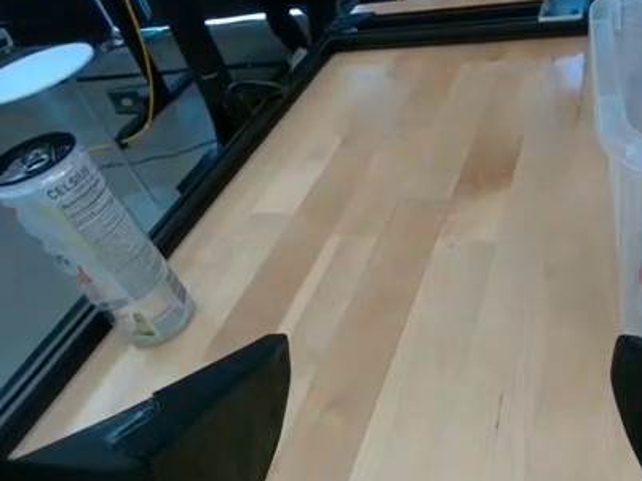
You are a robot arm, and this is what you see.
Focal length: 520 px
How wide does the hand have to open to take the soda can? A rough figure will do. 5 cm
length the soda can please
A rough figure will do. 16 cm
